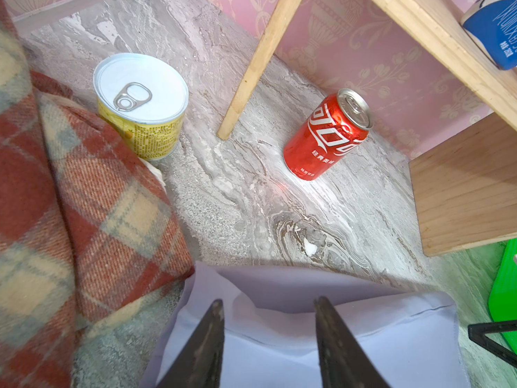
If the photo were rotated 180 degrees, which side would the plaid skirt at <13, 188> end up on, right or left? Right
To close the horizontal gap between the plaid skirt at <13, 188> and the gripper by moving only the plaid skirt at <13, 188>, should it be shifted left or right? Right
